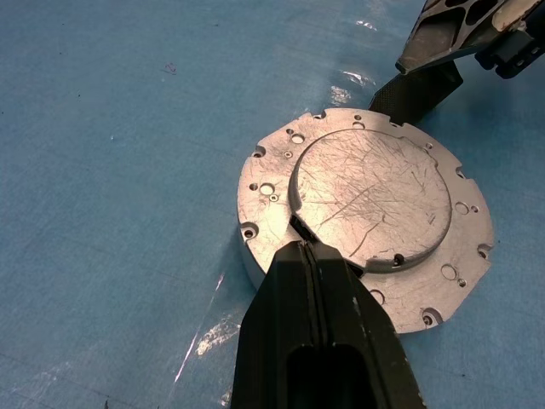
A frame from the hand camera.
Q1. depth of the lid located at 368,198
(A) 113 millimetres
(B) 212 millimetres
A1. (A)

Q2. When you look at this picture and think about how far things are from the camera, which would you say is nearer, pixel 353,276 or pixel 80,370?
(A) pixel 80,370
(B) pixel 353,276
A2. (B)

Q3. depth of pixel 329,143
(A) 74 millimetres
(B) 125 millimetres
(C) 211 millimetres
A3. (B)

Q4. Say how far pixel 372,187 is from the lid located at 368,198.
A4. 6 millimetres

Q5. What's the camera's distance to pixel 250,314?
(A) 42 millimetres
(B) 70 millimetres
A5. (B)

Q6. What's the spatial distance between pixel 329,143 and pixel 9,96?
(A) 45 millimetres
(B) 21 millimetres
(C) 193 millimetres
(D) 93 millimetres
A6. (C)

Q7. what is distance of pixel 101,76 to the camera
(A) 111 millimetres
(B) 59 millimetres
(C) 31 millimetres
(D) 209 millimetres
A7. (D)

